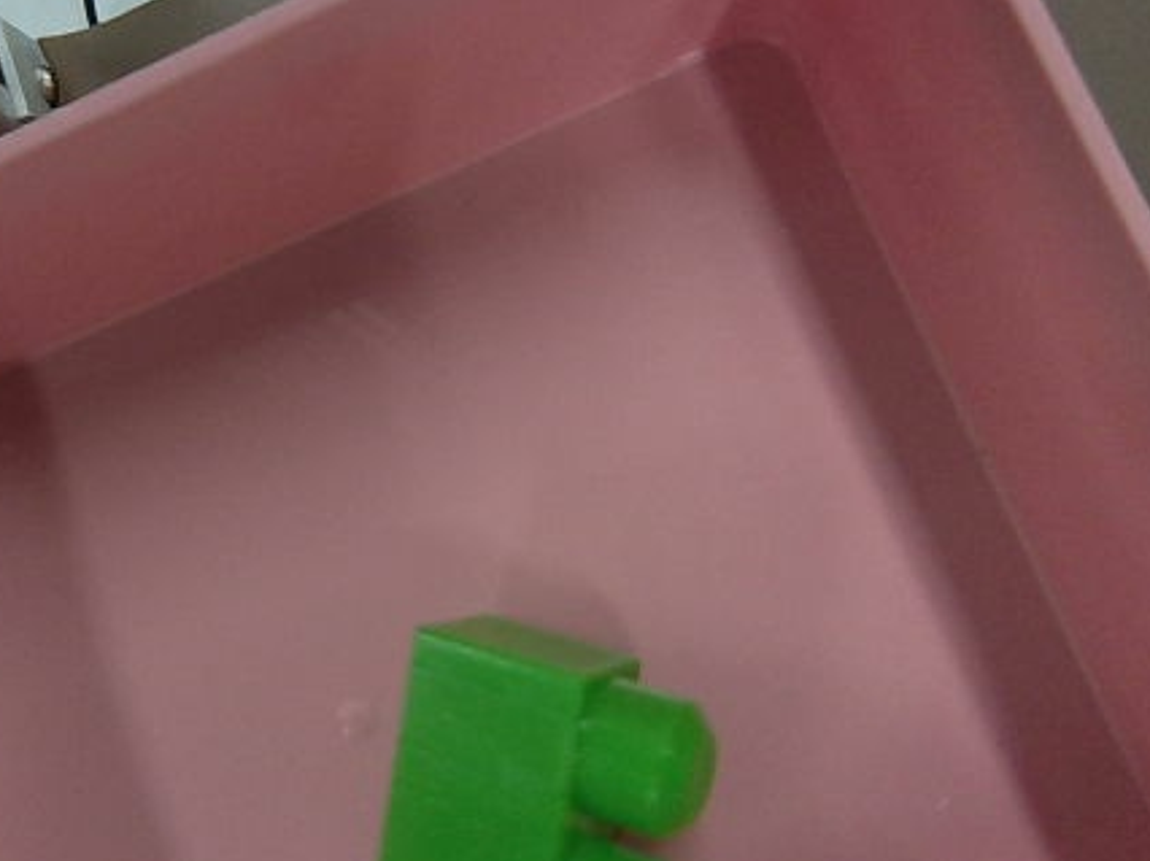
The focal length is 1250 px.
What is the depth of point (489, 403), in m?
0.289
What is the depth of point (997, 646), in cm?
26.4
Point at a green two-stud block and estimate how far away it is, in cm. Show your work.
Location: (538, 751)
Edges: (393, 786), (671, 831)
Apparent span = sqrt((671 - 393)^2 + (831 - 786)^2) = 282 px
Real span ≈ 5.5 cm
Distance from the camera = focal length * real span / apparent span = 1250 * 5.5 / 282 = 24.4 cm
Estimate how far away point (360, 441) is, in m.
0.293
